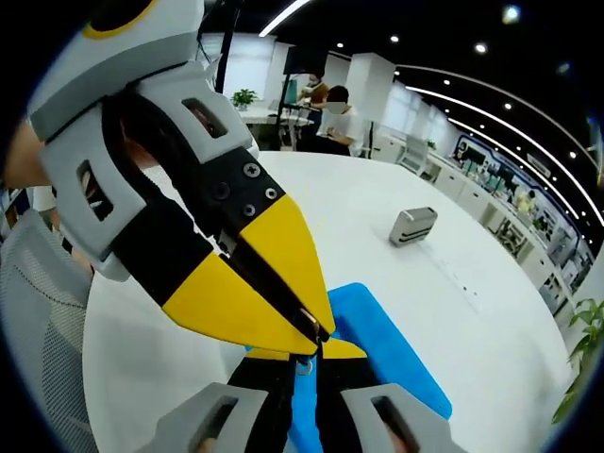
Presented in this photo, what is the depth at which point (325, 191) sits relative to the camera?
46.6cm

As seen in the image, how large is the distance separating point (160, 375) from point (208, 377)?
50 millimetres

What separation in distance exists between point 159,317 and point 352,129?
6.790ft

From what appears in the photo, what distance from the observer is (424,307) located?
245 mm

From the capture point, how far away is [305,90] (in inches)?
72.80

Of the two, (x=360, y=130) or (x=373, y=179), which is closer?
(x=373, y=179)

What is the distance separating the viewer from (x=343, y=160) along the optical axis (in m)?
0.724

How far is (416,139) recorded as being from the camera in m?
2.085

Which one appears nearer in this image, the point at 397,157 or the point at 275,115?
the point at 275,115

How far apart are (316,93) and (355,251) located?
231.0 centimetres

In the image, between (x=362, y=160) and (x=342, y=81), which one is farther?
(x=342, y=81)

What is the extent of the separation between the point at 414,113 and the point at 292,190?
5.305 metres

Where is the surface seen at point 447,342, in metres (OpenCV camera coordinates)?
(0.201, 0.144, 0.199)

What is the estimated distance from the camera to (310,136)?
6.662 feet

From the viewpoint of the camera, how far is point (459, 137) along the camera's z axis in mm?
4093

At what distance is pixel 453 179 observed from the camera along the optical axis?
1.830 meters

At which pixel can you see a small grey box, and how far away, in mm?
(412, 225), 315 mm

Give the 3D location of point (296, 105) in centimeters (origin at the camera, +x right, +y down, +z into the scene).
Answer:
(-6.6, -115.3, 143.1)
